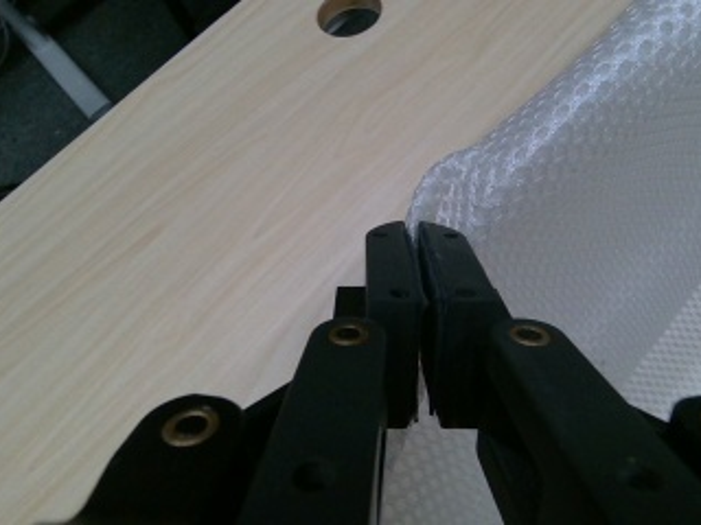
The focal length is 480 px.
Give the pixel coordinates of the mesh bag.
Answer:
[616,219]

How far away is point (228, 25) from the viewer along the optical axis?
36.5 cm

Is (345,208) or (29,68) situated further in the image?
(29,68)

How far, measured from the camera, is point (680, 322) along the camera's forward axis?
22.4cm

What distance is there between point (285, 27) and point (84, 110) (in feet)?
3.70

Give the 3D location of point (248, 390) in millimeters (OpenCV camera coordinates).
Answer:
(-54, 69, 259)

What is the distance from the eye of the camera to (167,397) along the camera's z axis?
0.876 ft

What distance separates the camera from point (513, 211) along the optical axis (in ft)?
0.40

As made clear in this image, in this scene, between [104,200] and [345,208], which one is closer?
[345,208]

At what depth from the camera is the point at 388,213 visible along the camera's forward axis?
28.1 cm

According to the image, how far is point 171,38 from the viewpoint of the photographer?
4.294 feet

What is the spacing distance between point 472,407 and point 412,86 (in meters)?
0.27

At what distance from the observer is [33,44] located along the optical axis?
137.7 centimetres

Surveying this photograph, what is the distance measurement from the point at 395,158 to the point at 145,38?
1312mm

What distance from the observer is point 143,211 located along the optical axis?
1.039ft

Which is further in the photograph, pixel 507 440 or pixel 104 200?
pixel 104 200

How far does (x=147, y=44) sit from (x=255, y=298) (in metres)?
1.30

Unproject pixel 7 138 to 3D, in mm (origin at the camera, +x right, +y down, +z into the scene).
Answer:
(-884, -321, 1278)
